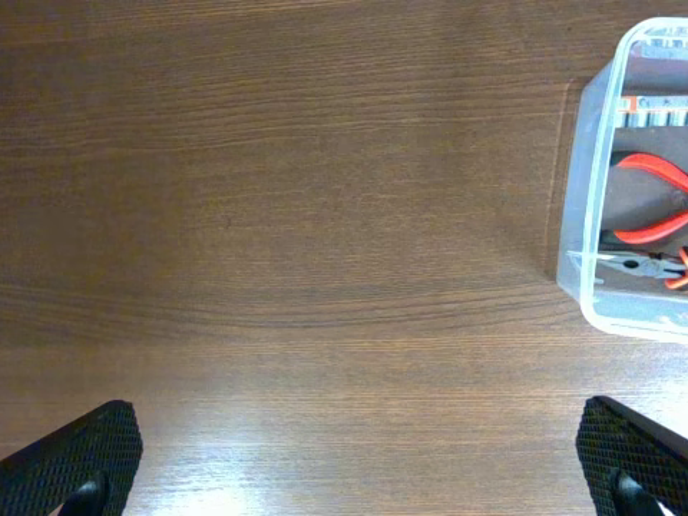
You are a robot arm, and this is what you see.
Prompt: Is moving up or moving down in the wrist cam view what aims the gripper at the container at (x=684, y=56)?
Response: Up.

Prompt: which way to nudge the arm for the container at (x=684, y=56), left or right
Response: Right.

Prompt: How far forward of the tool tip is the container at (x=684, y=56), along the tool axis? [m] Roughly is fine.
Response: 0.26 m.

